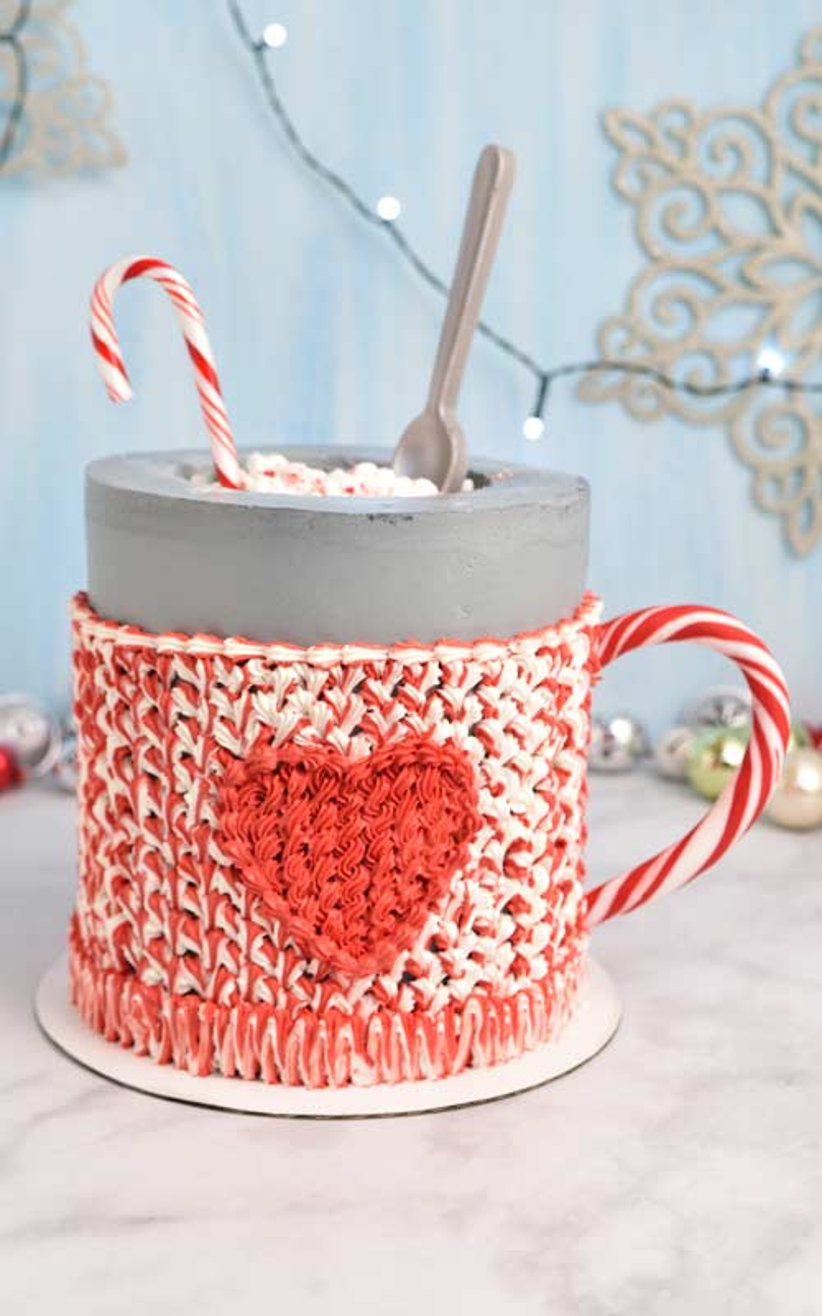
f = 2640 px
Prompt: depth from camera for the candy cane in mug at x=193, y=346
Response: 90.1 cm

Prompt: teleop here, will the red and white striped candy cane at x=742, y=783 fit between the pads at 10 cm open?
Response: yes

Prompt: The gold ornament ball at x=715, y=759, length end to end?
Response: 3.3 cm

Prompt: Judging by the image, how wide do you think the candy cane in mug at x=193, y=346 is?
Response: 3.8 cm

Prompt: How much distance separates the camera from the mug-shaped cake?
Response: 82.3 cm

Prompt: Using depth, how far is the red and white striped candy cane at x=742, y=783 from the silver spoon at x=459, y=324?
Response: 18.9 cm

Prompt: From where this photo was taken, how far away is the silver spoon?
Response: 93.0 cm

Prompt: How much jaw opening does the red buttercream heart require?
Response: 8.0 cm

